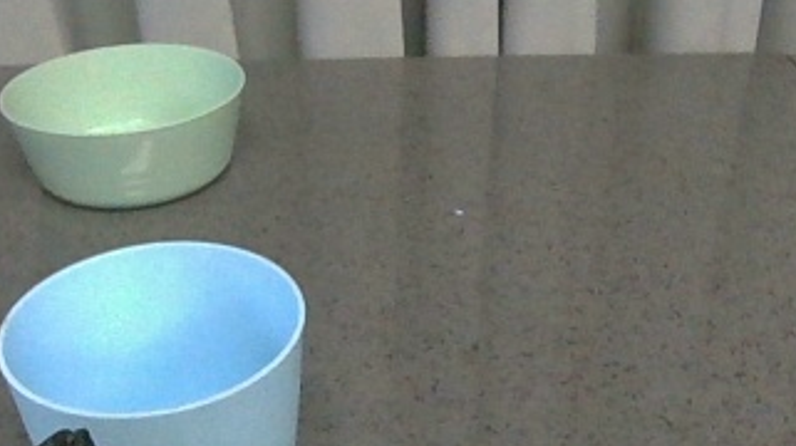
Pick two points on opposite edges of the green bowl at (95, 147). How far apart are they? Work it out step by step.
Real size ~ 10.1 cm
Edge pixels: (13, 126), (234, 126)
Apparent size = 234 - 13 = 221 px
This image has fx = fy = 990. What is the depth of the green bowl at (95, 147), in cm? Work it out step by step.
Distance from the camera = focal length * real size / apparent size = 990 * 10.1 / 221 = 45.2 cm
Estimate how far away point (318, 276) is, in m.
0.42
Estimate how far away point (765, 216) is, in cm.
46.1
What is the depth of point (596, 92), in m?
0.59
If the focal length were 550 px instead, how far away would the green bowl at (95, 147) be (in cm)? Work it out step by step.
Distance from the camera = focal length * real size / apparent size = 550 * 10.1 / 221 = 25.1 cm
